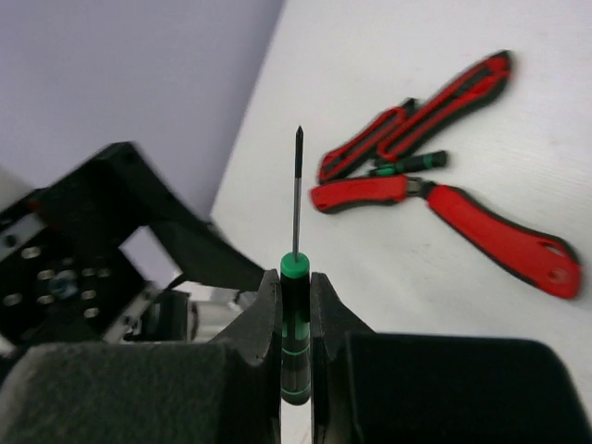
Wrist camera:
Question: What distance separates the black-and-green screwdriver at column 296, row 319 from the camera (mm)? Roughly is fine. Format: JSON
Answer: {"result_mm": 130}

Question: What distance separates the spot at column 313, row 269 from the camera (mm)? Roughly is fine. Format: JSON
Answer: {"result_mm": 474}

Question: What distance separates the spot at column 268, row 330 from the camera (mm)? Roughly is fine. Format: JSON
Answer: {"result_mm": 86}

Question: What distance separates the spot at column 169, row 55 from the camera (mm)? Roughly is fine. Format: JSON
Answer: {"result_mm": 640}

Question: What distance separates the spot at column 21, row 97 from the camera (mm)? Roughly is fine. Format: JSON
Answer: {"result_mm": 567}

